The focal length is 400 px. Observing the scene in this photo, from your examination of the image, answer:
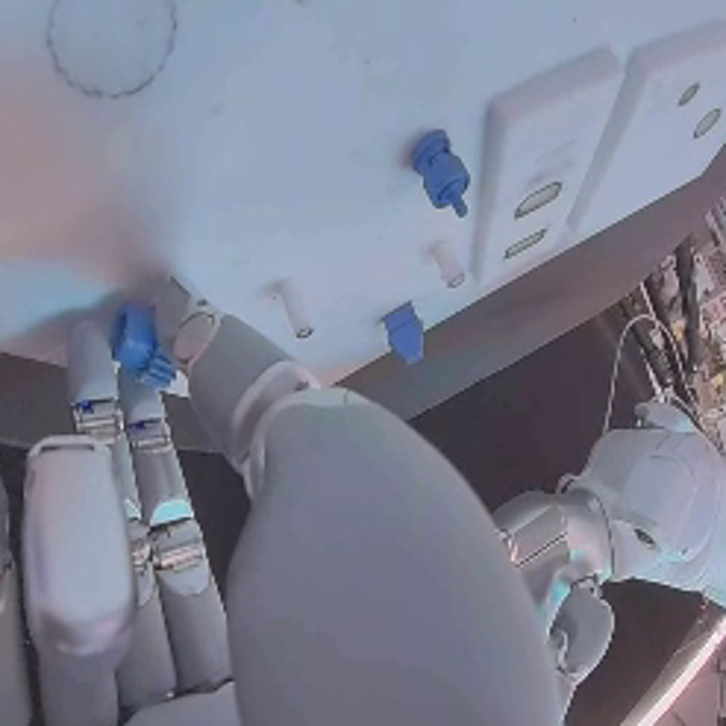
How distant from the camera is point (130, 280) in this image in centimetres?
10.8

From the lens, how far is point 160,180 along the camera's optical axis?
0.087 metres

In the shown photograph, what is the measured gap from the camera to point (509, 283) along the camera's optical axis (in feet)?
0.968

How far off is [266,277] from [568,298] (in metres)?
0.394

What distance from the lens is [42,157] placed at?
0.062 meters

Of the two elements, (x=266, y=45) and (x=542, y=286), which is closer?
(x=266, y=45)

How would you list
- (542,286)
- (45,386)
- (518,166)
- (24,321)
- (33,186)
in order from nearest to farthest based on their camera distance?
(33,186) < (24,321) < (45,386) < (518,166) < (542,286)

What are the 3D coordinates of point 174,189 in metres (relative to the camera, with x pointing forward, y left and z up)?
(0.092, 0.046, 0.038)

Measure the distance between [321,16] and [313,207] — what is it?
0.058m

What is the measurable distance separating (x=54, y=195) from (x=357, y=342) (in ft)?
0.658

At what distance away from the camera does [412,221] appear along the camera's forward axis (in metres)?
0.167

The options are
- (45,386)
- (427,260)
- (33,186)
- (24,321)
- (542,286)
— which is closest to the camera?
(33,186)

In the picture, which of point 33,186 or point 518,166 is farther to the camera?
point 518,166

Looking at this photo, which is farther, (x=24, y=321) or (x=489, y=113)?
(x=489, y=113)

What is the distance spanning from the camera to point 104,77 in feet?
0.195

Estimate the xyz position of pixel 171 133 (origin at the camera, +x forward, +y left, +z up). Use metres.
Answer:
(0.079, 0.040, 0.044)

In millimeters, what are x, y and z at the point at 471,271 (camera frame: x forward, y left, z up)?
(236, -65, 43)

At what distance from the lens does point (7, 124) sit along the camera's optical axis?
0.051m

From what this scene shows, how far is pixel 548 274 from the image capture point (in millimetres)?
320

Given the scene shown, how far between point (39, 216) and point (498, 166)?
14.7 cm

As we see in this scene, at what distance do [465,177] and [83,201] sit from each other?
111 mm

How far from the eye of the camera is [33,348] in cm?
10.1
